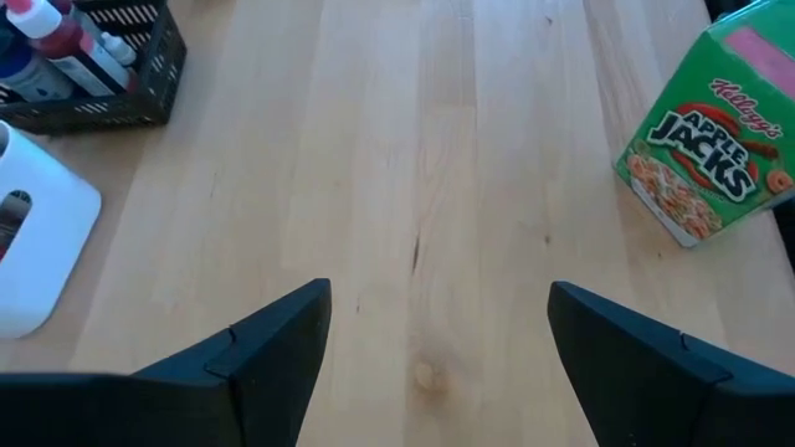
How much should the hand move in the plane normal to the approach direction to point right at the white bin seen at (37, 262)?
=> Left 26.9 cm; down 6.5 cm.
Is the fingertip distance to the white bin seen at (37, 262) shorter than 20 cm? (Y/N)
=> N.
